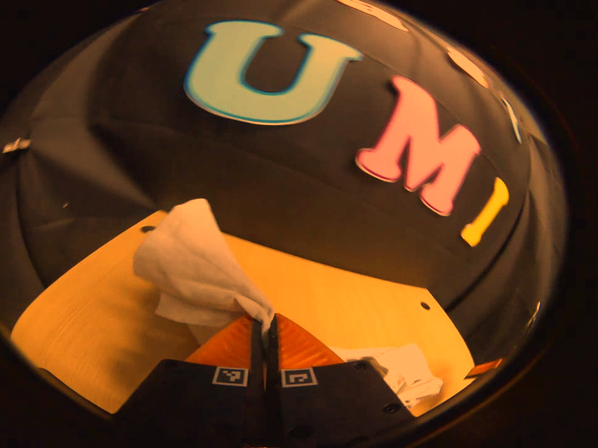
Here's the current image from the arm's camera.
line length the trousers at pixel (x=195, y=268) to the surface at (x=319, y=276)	44.3 cm.
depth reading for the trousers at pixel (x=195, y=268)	13.0 cm.
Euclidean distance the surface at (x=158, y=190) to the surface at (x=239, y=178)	23.7 cm.
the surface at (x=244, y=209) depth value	46.9 cm.
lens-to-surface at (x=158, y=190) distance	42.5 cm.
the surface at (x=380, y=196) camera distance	44.1 cm.
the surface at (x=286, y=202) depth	45.6 cm.
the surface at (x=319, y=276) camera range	53.2 cm.
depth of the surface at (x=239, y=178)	41.6 cm.
